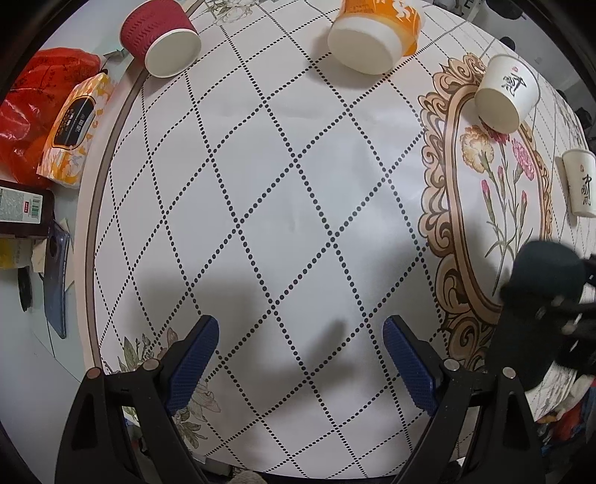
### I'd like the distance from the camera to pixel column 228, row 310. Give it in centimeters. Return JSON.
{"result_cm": 15.5}

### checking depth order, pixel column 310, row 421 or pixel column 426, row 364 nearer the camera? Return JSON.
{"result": "pixel column 426, row 364"}

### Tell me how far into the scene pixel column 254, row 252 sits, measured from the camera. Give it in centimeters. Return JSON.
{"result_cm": 15.4}

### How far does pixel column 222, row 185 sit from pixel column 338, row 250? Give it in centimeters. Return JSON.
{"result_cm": 9.4}

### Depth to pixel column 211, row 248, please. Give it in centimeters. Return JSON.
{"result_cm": 15.6}

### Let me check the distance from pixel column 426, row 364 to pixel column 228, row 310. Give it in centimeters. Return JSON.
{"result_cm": 13.0}

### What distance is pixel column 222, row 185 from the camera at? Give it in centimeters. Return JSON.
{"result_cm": 15.5}

